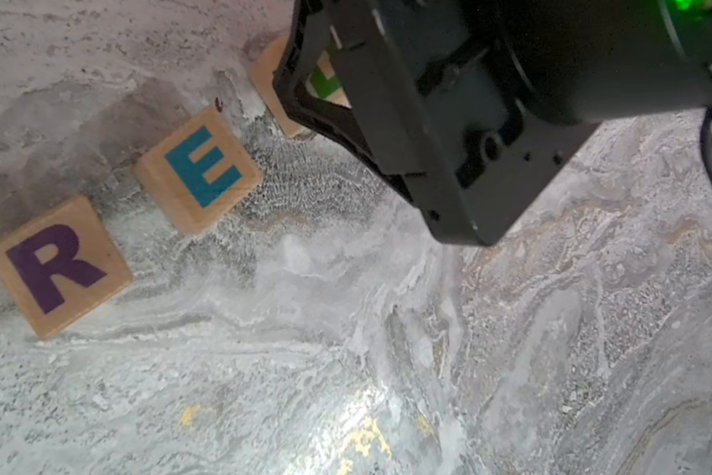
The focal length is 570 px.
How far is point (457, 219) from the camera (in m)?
0.113
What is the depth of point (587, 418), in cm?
28.6
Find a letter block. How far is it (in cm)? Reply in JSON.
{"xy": [61, 265], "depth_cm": 16.3}
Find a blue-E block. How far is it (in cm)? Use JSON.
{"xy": [207, 189], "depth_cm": 18.3}
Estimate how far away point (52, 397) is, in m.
0.186
